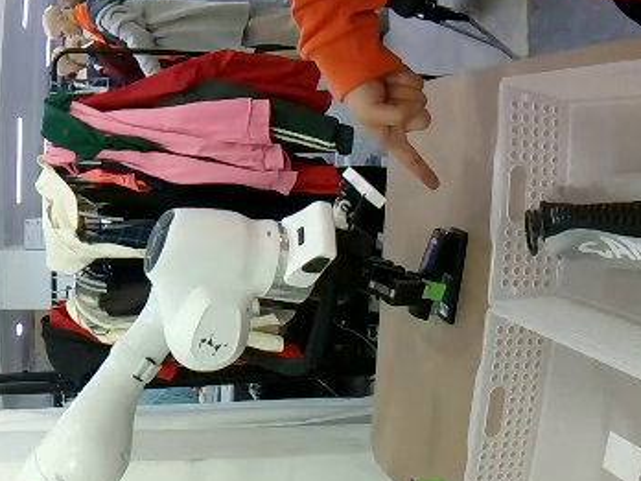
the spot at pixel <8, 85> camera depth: 537 centimetres.
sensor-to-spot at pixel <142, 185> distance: 187 centimetres.
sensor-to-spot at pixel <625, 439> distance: 52 centimetres.
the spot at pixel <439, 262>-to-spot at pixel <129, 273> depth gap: 114 centimetres.
